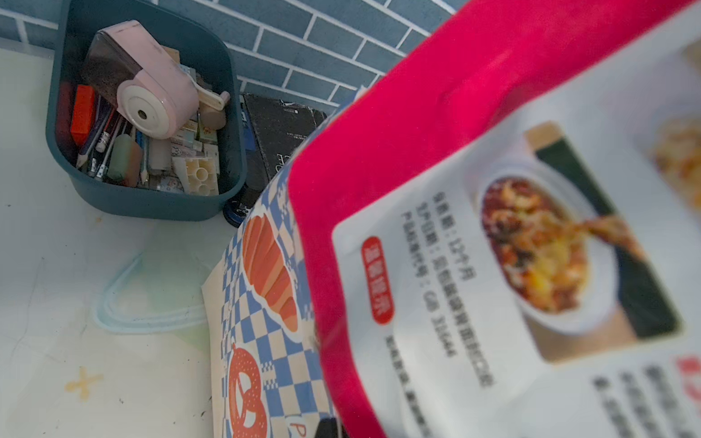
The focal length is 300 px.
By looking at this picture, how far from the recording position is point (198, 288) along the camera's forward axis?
1.029 ft

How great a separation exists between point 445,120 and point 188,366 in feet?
1.029

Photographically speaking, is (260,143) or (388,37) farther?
(388,37)

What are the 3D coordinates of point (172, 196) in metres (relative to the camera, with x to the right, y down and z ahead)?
(-0.169, -0.019, 0.283)

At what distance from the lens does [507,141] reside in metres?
0.060

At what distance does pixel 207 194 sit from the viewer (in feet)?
1.077

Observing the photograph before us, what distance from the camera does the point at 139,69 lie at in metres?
0.290

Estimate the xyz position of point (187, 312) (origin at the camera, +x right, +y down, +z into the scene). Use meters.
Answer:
(-0.168, 0.091, 0.297)

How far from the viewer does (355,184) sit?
0.083 metres

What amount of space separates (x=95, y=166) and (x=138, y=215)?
55 mm

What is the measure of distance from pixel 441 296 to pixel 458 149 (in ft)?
0.096

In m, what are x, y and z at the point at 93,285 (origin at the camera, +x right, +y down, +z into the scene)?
(-0.238, 0.058, 0.267)

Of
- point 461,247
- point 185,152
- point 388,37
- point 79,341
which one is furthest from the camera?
point 388,37

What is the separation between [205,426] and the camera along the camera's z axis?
0.857 feet

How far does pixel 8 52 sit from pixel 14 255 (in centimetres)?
21.9

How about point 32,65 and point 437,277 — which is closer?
point 437,277

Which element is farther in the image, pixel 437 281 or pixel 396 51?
pixel 396 51

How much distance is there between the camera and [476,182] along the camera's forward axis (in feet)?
0.205

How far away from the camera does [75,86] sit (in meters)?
0.311

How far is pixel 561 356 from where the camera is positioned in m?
0.052

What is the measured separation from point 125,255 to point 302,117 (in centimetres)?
31.2

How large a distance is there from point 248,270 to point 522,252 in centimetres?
14.7

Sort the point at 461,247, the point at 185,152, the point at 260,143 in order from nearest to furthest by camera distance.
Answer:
the point at 461,247 < the point at 185,152 < the point at 260,143
